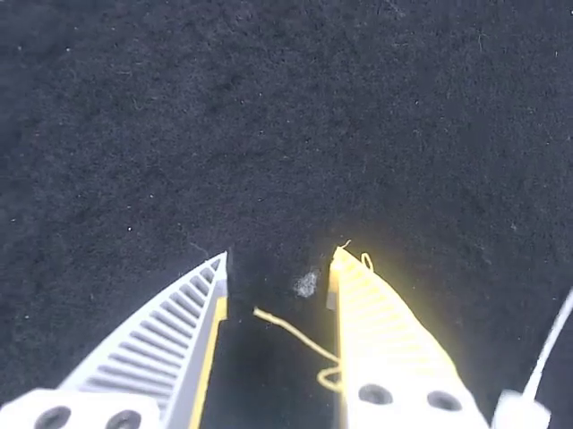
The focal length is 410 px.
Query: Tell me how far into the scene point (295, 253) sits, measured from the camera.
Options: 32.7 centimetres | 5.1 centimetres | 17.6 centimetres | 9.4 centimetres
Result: 17.6 centimetres
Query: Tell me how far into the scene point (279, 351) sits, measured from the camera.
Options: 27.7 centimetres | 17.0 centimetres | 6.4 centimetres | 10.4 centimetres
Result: 17.0 centimetres
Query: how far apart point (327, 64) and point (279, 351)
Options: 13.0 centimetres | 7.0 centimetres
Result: 13.0 centimetres
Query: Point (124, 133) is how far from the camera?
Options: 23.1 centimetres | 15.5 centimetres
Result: 15.5 centimetres
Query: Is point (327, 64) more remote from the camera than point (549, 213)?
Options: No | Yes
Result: No
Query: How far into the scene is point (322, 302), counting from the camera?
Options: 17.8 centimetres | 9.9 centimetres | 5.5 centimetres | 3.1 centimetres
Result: 17.8 centimetres
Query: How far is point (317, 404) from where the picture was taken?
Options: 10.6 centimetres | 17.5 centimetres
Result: 17.5 centimetres
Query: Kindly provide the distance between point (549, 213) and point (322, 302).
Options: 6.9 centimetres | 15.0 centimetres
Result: 15.0 centimetres
